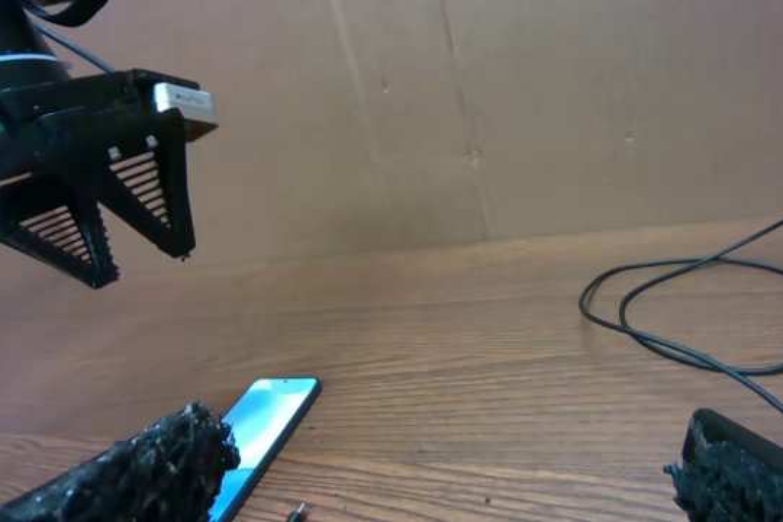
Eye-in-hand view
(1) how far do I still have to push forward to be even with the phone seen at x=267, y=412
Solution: 23.8 cm
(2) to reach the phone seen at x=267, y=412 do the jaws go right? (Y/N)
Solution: N
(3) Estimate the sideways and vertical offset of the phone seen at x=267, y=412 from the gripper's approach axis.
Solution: 16.5 cm left and 21.5 cm down
